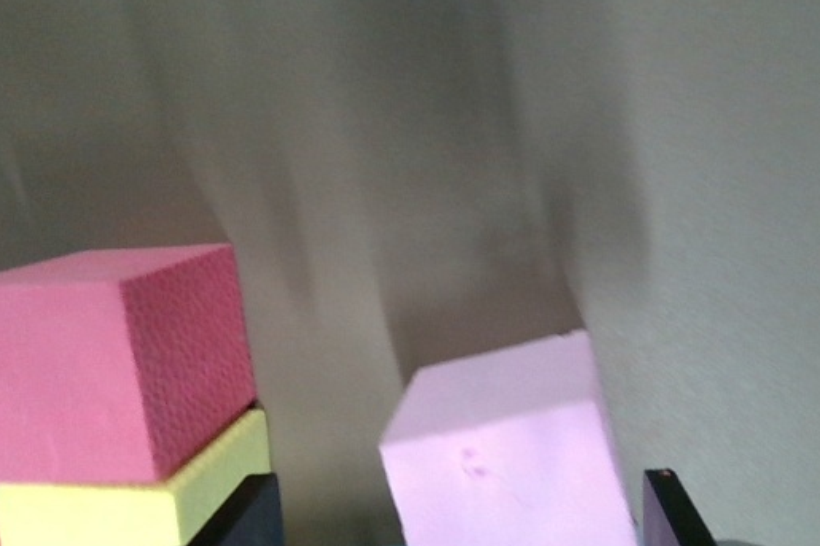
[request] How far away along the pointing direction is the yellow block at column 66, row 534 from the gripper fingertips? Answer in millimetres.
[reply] 16 millimetres
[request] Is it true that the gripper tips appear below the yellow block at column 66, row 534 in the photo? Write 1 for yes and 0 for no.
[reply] 0
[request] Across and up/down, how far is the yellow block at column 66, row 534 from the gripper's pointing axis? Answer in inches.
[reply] Left by 5 inches, down by 1 inch
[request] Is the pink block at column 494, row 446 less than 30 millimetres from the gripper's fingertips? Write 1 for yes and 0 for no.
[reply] 1
